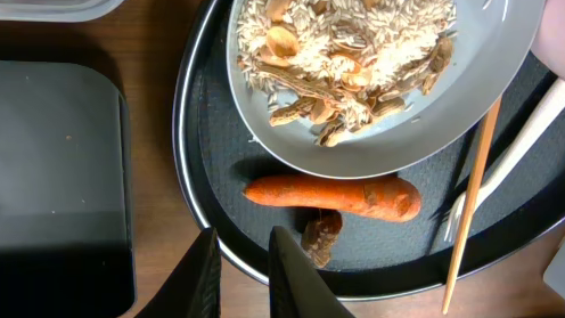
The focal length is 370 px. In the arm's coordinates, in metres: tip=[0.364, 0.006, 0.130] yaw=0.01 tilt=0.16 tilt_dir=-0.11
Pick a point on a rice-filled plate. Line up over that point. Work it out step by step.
Rice-filled plate: pixel (504, 46)
Going straight down, the gripper lands at: (209, 67)
Gap right in the picture: about 0.182 m
Gap up in the picture: about 0.009 m
Picture right, in the arm's axes = (cos(yaw), sin(yaw)) = (cos(0.01), sin(0.01)) = (1.000, 0.010)
Picture up, in the arm's axes = (-sin(yaw), cos(yaw)) = (-0.010, 1.000)
Move = gap right * picture right + gap up * picture up = 0.182 * (1.000, 0.010) + 0.009 * (-0.010, 1.000) = (0.182, 0.011) m
New position = tip + move = (0.364, 0.006) + (0.182, 0.011) = (0.546, 0.017) m
Length of the move = sqrt(0.182^2 + 0.011^2) = 0.182 m
Already lined up (within 0.02 m)? 0.182 >= 0.02, so no
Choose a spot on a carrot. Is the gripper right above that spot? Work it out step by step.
Carrot: pixel (332, 196)
Going straight down, the gripper lands at: (209, 67)
Gap right in the picture: about 0.079 m
Gap up in the picture: about -0.090 m
Picture right, in the arm's axes = (cos(yaw), sin(yaw)) = (cos(0.01), sin(0.01)) = (1.000, 0.010)
Picture up, in the arm's axes = (-sin(yaw), cos(yaw)) = (-0.010, 1.000)
Move = gap right * picture right + gap up * picture up = 0.079 * (1.000, 0.010) + (-0.090) * (-0.010, 1.000) = (0.080, -0.089) m
New position = tip + move = (0.364, 0.006) + (0.080, -0.089) = (0.444, -0.083) m
Length of the move = sqrt(0.080^2 + (-0.089)^2) = 0.120 m
Lined up (within 0.02 m)? 0.120 >= 0.02, so no
